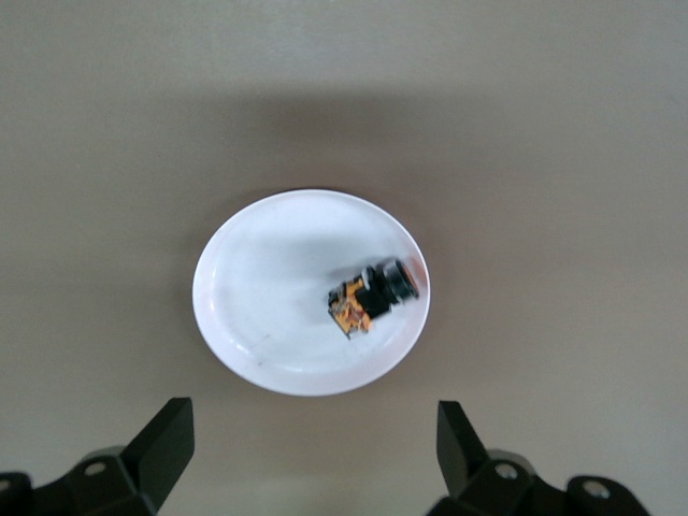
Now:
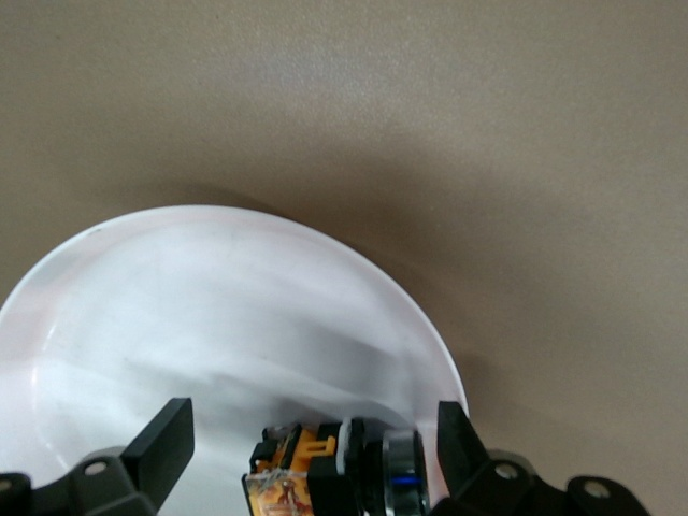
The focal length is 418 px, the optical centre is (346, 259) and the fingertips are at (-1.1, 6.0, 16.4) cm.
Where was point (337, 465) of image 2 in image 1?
[366, 286]
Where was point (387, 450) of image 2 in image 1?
[386, 274]
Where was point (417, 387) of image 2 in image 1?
[389, 240]
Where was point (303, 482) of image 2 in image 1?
[355, 300]
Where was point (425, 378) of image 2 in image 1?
[391, 235]
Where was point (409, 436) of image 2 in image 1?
[394, 264]
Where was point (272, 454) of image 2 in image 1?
[337, 298]
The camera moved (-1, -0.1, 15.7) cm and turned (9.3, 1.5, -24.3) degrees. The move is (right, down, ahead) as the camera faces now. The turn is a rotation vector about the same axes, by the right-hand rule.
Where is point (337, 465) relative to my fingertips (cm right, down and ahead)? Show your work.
In image 1: (366, 286)
Lens distortion: small
Without the rotation = (366, 286) rotated by (-9.3, -1.5, 24.3) degrees = (328, 357)
Disparity in y = 357 - 465 = -108 px
Pixels from centre = 357 - 259 = 98 px
Depth = (focal length · move down - pixels from centre · move ahead) / disparity = (418 · (-0.1) - 98 · 15.7) / (-108) = (-41.8 - 1538.6) / (-108) = -1580.4 / (-108) = 14.6 cm
Right of the camera = (x - centre x) · depth / focal length = (337 - 346) · 14.6 / 418 = -0.3 cm
Down from the camera = (y - centre y) · depth / focal length = (465 - 259) · 14.6 / 418 = 7.2 cm
From the fingertips = (right, down, depth) - fingertips = (-0.3, 7.2, 14.6) - (-1.1, 6.0, 16.4) = (0.8, 1.2, -1.8) cm
Would closing now pinch that exact spot? maybe
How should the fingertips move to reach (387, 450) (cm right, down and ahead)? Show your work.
In image 1: (386, 274)
Lens distortion: small
Without the rotation = (386, 274) rotated by (-9.3, -1.5, 24.3) degrees = (352, 354)
Disparity in y = 354 - 450 = -96 px
Pixels from centre = 354 - 259 = 95 px
Depth = (focal length · move down - pixels from centre · move ahead) / disparity = (418 · (-0.1) - 95 · 15.7) / (-96) = (-41.8 - 1491.5) / (-96) = -1533.3 / (-96) = 16.0 cm
Right of the camera = (x - centre x) · depth / focal length = (387 - 346) · 16.0 / 418 = 1.6 cm
Down from the camera = (y - centre y) · depth / focal length = (450 - 259) · 16.0 / 418 = 7.3 cm
From the fingertips = (right, down, depth) - fingertips = (1.6, 7.3, 16.0) - (-1.1, 6.0, 16.4) = (2.7, 1.3, -0.4) cm
Would closing now pinch that exact spot? maybe
